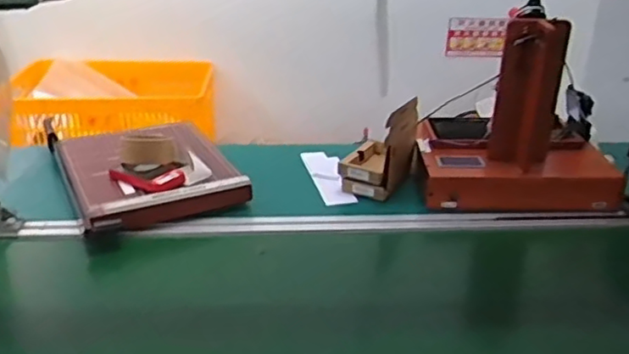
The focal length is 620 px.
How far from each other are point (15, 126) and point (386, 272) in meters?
1.35

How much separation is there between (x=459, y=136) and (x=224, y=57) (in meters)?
1.57

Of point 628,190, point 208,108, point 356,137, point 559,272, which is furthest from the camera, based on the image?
point 356,137

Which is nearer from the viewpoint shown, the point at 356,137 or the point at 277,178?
the point at 277,178

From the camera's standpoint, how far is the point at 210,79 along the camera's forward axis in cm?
218.3

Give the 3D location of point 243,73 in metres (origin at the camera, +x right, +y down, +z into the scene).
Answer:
(-0.285, -0.417, 2.516)

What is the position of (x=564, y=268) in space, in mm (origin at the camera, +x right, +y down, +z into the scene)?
(384, 140, 944)

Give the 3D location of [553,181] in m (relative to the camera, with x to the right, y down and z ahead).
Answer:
(0.394, 0.007, 1.018)

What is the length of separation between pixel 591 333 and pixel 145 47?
2.14 m

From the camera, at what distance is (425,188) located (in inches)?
40.18

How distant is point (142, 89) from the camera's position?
2186 millimetres

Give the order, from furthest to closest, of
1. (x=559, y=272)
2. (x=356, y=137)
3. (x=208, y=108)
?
1. (x=356, y=137)
2. (x=208, y=108)
3. (x=559, y=272)

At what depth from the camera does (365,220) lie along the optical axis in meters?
1.00

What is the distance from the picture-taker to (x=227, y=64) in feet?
8.35

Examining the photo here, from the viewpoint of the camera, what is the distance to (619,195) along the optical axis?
3.302 feet

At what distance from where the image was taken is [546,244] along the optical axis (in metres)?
0.98

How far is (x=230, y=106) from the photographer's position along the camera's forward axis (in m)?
2.62

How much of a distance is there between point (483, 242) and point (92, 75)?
1.83 metres

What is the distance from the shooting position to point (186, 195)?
0.96m

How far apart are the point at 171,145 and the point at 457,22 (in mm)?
1519

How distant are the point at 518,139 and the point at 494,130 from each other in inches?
1.69

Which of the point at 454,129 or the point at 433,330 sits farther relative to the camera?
the point at 454,129

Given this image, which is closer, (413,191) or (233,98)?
(413,191)
